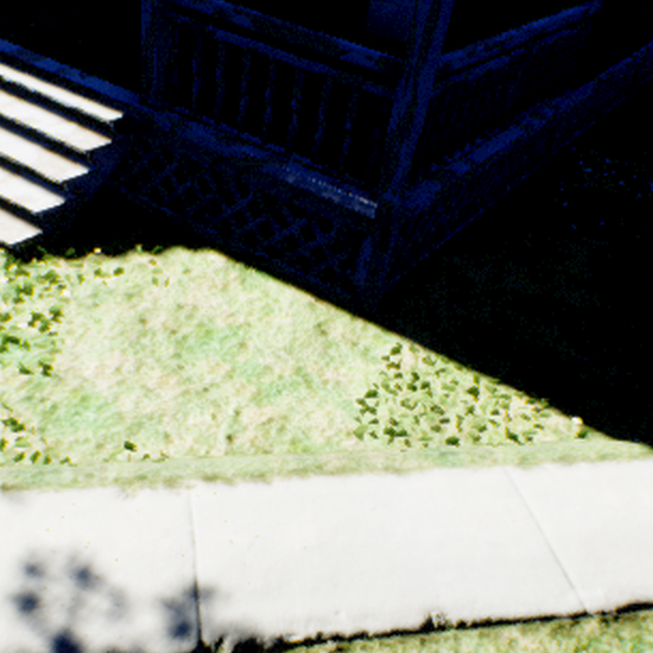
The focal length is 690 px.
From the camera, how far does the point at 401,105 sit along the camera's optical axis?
533 cm

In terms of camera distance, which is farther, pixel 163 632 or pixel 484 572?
pixel 484 572

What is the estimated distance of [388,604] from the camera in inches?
146

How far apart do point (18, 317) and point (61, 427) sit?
1350 mm

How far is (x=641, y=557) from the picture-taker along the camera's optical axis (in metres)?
4.31

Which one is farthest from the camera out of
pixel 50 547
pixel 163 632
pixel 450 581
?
pixel 450 581

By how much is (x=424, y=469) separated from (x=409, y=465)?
0.35 feet

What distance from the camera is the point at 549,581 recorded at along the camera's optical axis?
159 inches

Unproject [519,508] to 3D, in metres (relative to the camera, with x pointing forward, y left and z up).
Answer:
(4.49, -1.28, -1.24)

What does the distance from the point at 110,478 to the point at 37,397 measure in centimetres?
105

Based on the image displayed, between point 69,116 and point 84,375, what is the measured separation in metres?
3.12

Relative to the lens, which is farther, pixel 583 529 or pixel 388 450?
pixel 388 450

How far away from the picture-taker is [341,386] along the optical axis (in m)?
5.41

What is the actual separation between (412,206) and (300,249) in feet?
3.92

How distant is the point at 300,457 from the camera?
4.58 m

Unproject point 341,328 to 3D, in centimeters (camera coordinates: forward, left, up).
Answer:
(608, -12, -6)

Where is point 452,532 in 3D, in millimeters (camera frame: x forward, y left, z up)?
(4228, -797, -1322)

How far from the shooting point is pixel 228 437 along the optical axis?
4.73 meters

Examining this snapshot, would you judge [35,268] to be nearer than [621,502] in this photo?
No

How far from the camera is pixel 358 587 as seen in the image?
3.76 meters

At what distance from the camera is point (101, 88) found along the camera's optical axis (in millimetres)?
6821

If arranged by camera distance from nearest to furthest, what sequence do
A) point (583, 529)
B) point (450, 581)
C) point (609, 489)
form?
1. point (450, 581)
2. point (583, 529)
3. point (609, 489)

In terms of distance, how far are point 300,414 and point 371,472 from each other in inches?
30.9
